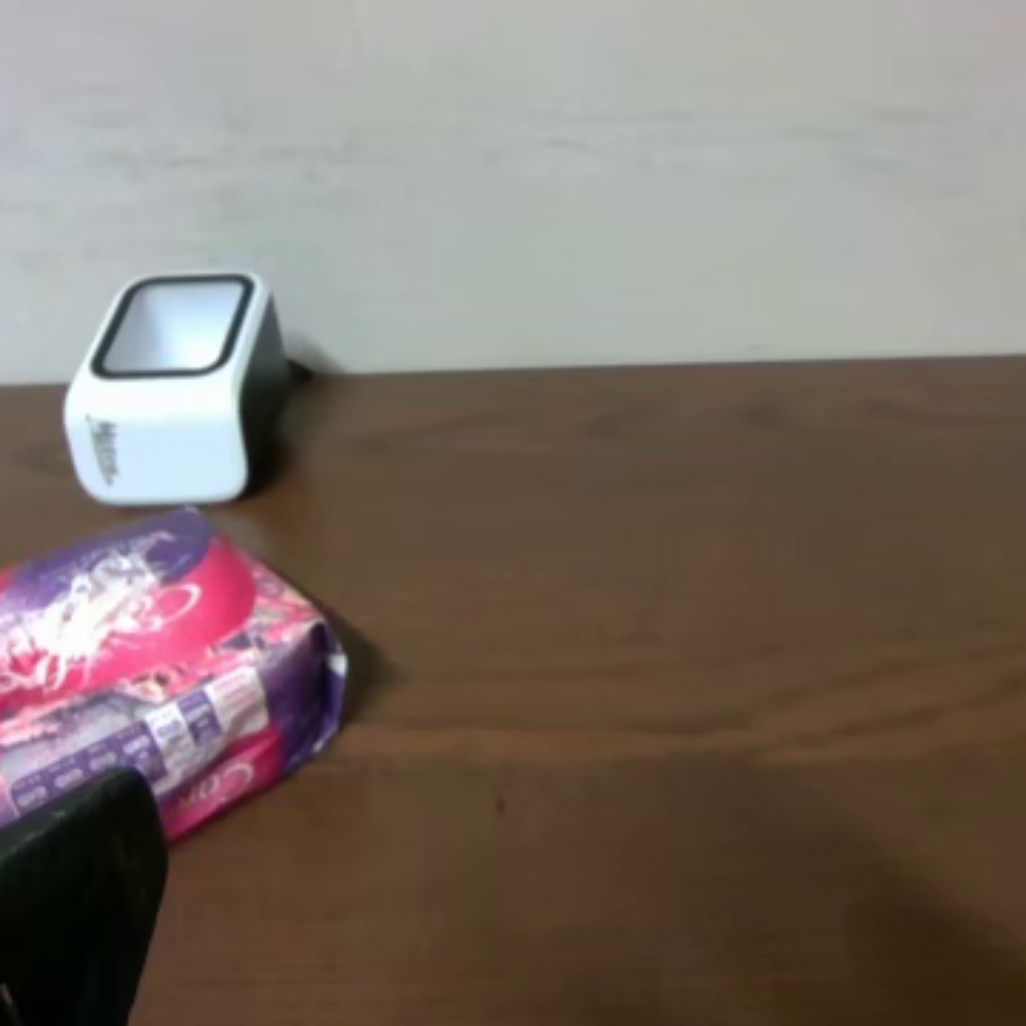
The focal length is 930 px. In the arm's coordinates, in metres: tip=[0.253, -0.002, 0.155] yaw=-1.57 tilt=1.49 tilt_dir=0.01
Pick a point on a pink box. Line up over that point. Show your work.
Pink box: at (135, 654)
Spot straight below the gripper: below the picture
Error right in the picture ≈ -0.154 m
Error up in the picture ≈ 0.161 m
Picture right, in the arm's axes = (cos(yaw), sin(yaw)) = (cos(-1.57), sin(-1.57)) = (0.001, -1.000)
Picture up, in the arm's axes = (-sin(yaw), cos(yaw)) = (1.000, 0.001)
Move = error right × picture right + error up × picture up = -0.154 × (0.001, -1.000) + 0.161 × (1.000, 0.001) = (0.161, 0.154) m
New position = tip + move = (0.253, -0.002) + (0.161, 0.154) = (0.414, 0.152) m
Distance to move = √(0.161² + 0.154²) = 0.223 m
Lined up to begin with (within 0.02 m)? 0.223 ≥ 0.02, so no
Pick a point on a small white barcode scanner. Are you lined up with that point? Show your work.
Small white barcode scanner: at (178, 386)
Spot straight below the gripper: below the picture
Error right in the picture ≈ -0.216 m
Error up in the picture ≈ 0.348 m
Picture right, in the arm's axes = (cos(yaw), sin(yaw)) = (cos(-1.57), sin(-1.57)) = (0.001, -1.000)
Picture up, in the arm's axes = (-sin(yaw), cos(yaw)) = (1.000, 0.001)
Move = error right × picture right + error up × picture up = -0.216 × (0.001, -1.000) + 0.348 × (1.000, 0.001) = (0.348, 0.216) m
New position = tip + move = (0.253, -0.002) + (0.348, 0.216) = (0.601, 0.214) m
Distance to move = √(0.348² + 0.216²) = 0.410 m
Lined up (within 0.02 m)? 0.410 ≥ 0.02, so no
